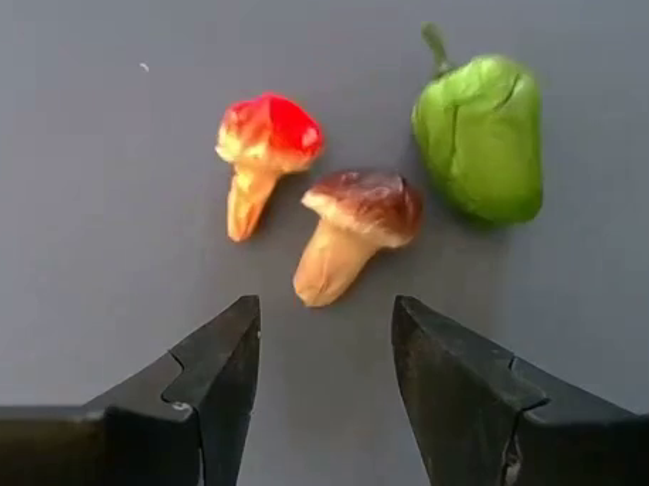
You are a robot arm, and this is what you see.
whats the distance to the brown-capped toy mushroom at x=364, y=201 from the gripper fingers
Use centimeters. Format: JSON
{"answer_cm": 2.9}
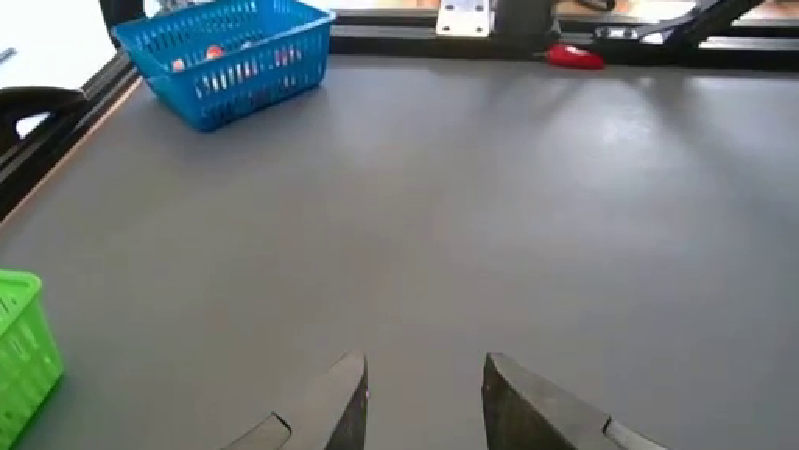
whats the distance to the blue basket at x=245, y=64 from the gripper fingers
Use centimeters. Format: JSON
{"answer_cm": 35.7}
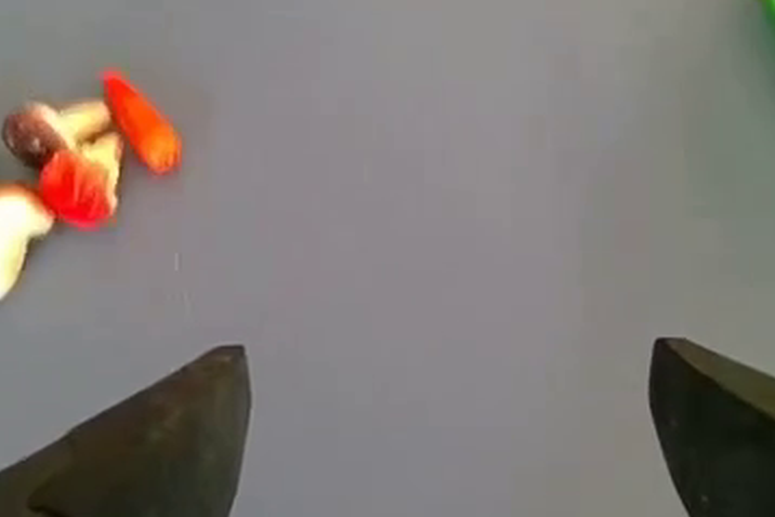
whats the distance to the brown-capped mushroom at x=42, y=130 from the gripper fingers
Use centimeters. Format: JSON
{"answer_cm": 19.1}
